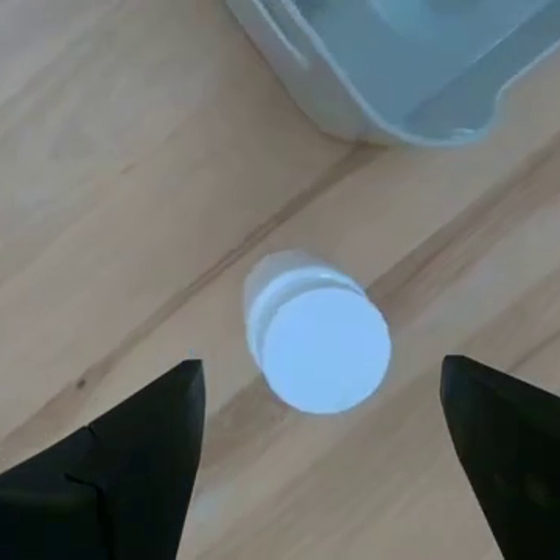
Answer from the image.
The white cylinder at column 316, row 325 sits 25 millimeters from the gripper's fingertips.
